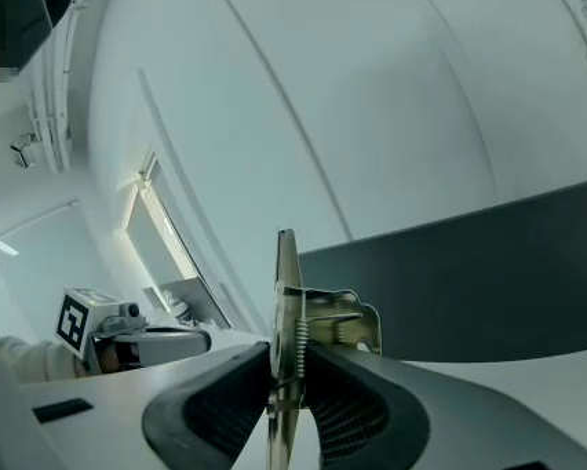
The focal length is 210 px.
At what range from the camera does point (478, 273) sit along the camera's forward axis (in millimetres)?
193

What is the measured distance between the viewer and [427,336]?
0.259 metres

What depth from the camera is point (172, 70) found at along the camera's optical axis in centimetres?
49.1

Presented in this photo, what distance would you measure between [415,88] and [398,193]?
0.536 ft

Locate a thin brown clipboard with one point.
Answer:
(285, 288)

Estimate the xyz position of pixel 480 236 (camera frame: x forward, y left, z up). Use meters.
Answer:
(0.181, -0.200, -0.001)

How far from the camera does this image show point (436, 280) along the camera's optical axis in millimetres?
226

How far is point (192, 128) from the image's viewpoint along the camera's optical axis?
21.16 inches

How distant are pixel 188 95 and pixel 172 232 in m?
1.014

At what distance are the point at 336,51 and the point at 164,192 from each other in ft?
4.007

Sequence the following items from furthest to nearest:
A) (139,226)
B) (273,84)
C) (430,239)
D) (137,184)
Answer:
(139,226) > (137,184) > (273,84) > (430,239)

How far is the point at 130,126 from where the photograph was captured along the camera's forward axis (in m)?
0.775

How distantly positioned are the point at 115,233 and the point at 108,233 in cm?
7.9

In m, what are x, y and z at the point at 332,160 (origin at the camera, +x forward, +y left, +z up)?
(0.366, -0.072, 0.136)

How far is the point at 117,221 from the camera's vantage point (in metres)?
1.675

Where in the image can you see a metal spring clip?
(332,314)

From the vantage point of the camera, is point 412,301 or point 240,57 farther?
point 240,57

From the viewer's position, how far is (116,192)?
1.226 m

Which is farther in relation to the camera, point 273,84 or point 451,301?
point 273,84
